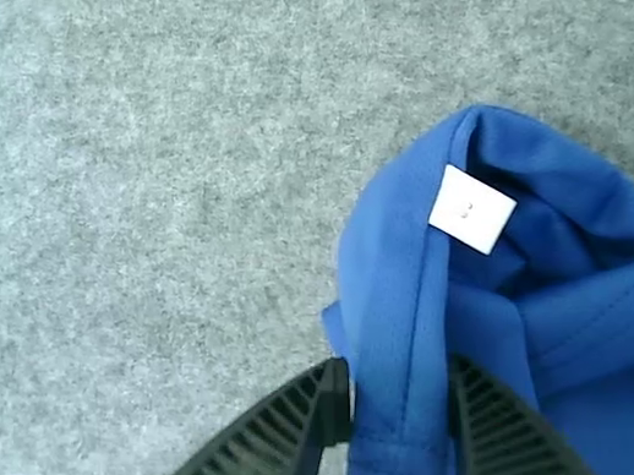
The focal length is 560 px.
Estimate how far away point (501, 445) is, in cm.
10.0
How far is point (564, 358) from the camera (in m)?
0.148
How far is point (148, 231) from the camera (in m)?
0.187
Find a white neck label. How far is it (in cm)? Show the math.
Location: (470, 209)
Edges: (438, 193), (501, 229)
Span in pixels = √((501 - 438)² + (229 - 193)²) = 73 px
True span ≈ 1.6 cm
Distance = focal length · true span / span in pixels = 560 · 1.6 / 73 = 12.3 cm
